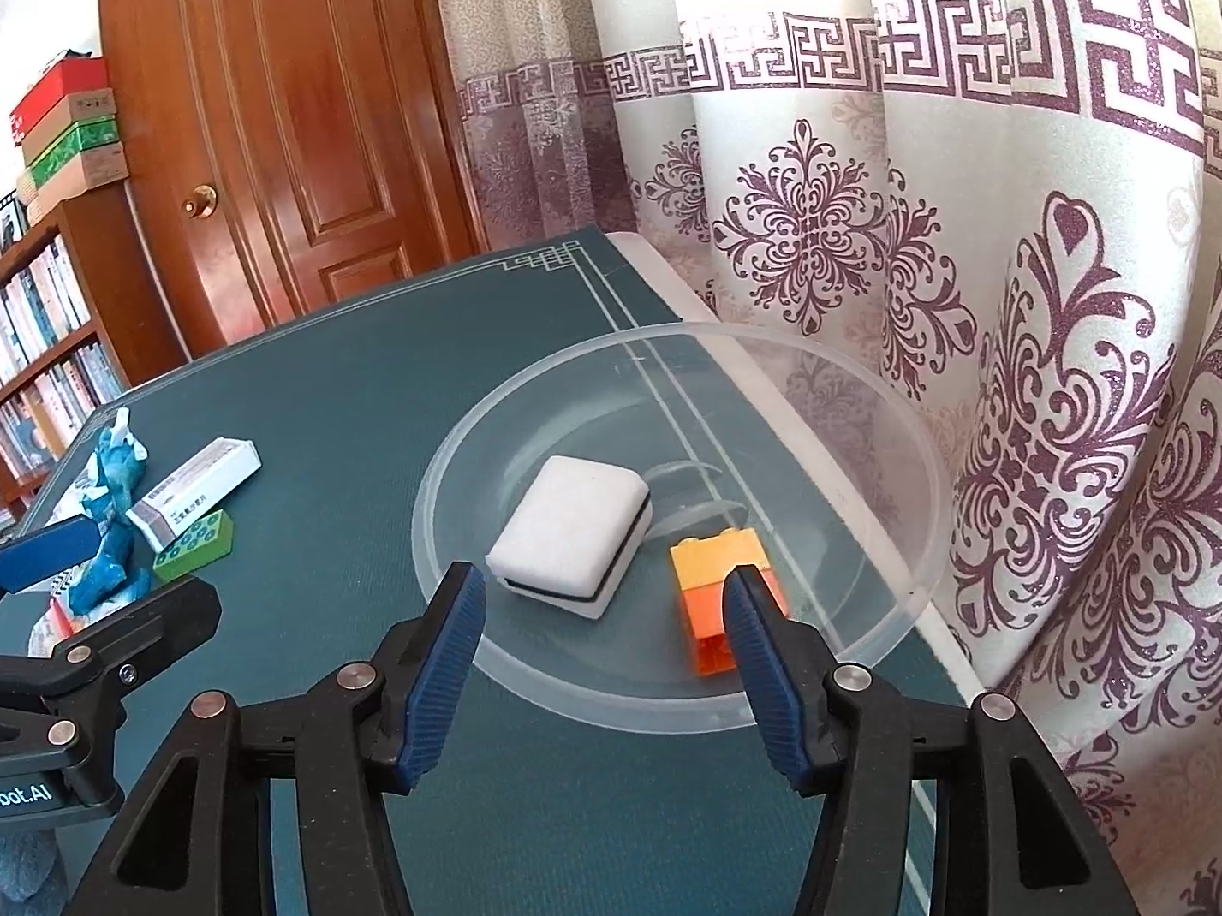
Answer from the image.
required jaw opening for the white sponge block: 5.0cm.
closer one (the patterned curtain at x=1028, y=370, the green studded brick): The patterned curtain.
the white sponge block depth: 19.7cm.
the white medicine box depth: 26.3cm.
